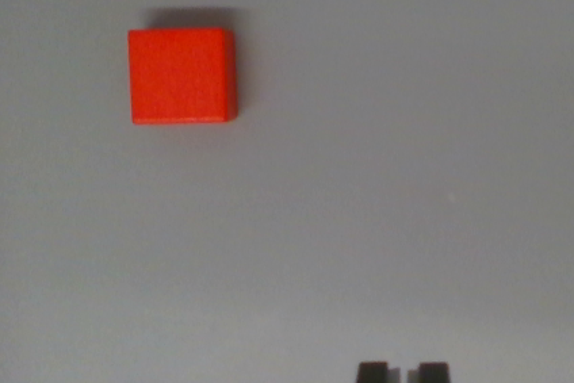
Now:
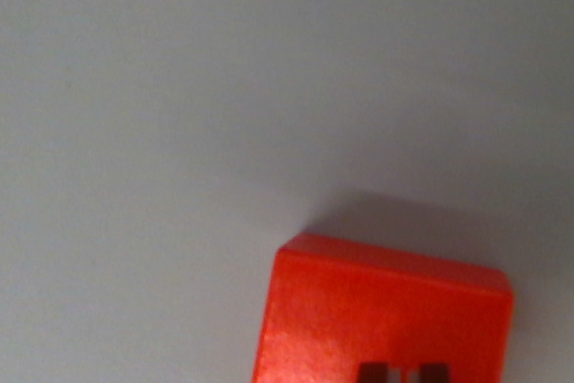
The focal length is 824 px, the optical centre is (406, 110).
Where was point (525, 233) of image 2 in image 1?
[237, 13]
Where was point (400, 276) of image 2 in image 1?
[177, 30]
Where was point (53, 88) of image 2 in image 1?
out of view
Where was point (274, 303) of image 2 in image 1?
[131, 50]
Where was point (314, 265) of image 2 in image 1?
[144, 33]
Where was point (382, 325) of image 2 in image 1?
[175, 50]
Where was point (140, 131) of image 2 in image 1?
[68, 5]
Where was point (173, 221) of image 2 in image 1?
[91, 39]
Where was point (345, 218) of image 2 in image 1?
[162, 23]
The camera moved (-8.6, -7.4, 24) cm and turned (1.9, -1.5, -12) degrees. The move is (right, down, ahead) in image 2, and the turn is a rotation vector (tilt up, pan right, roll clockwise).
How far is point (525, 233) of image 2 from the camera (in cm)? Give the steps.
Match in image 1: (237, 13)
Lens distortion: small
With the camera's turn undone = (237, 13) rotated by (-1.9, 1.5, 12) degrees = (281, 10)
Parallax in x = 281 - 525 = -244 px
Pixels from centre = 281 - 406 = -125 px
Depth = (focal length * move right - pixels from centre * move ahead) / parallax = (824 * (-8.6) - (-125) * 24) / (-244) = (-7086.4 - (-3000)) / (-244) = -4086.4 / (-244) = 16.7 cm
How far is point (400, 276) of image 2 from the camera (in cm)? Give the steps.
Match in image 1: (177, 30)
Lens distortion: small
With the camera's turn undone = (177, 30) rotated by (-1.9, 1.5, 12) degrees = (219, 15)
Parallax in y = 15 - 276 = -261 px
Pixels from centre = 15 - 110 = -95 px
Depth = (focal length * move down - pixels from centre * move ahead) / parallax = (824 * (-7.4) - (-95) * 24) / (-261) = (-6097.6 - (-2280)) / (-261) = -3817.6 / (-261) = 14.6 cm
